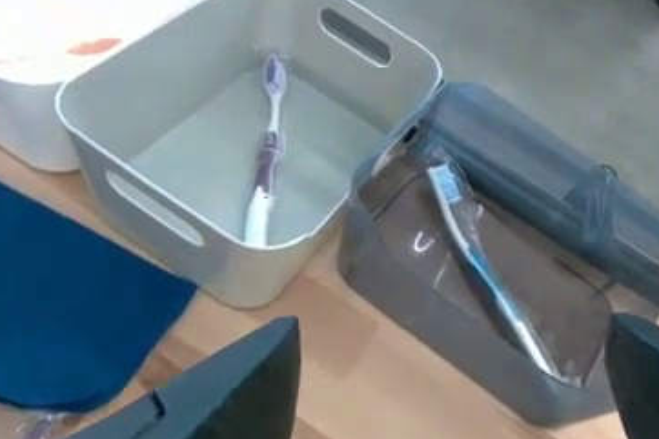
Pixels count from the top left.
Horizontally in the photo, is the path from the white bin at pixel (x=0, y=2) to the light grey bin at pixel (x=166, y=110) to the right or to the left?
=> right
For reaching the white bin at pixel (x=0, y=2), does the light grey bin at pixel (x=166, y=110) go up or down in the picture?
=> up
